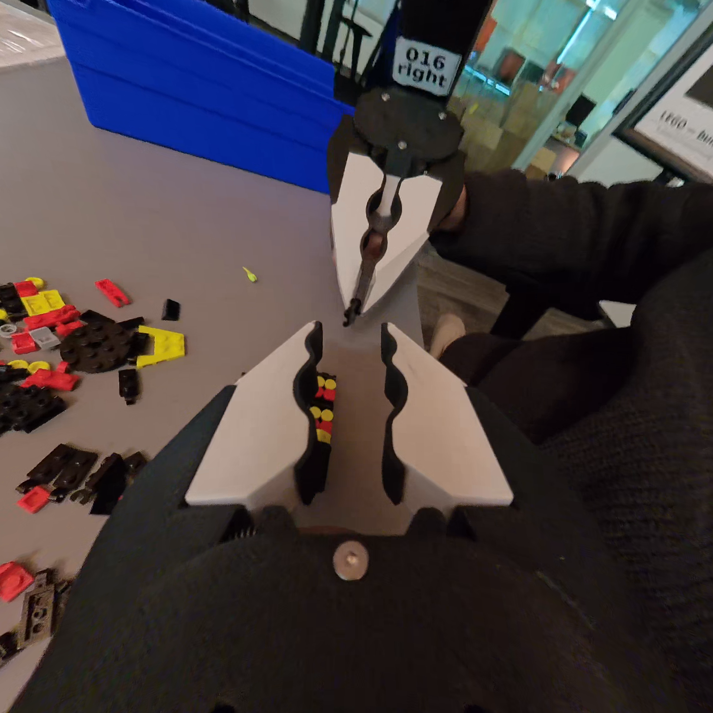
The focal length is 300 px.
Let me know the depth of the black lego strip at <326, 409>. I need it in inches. 7.7 inches from the camera.
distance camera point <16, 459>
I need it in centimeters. Roughly 13.1 centimeters from the viewpoint.
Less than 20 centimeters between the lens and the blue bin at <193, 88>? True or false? false
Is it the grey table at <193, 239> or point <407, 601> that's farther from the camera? My answer is the grey table at <193, 239>.
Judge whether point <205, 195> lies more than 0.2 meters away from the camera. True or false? true
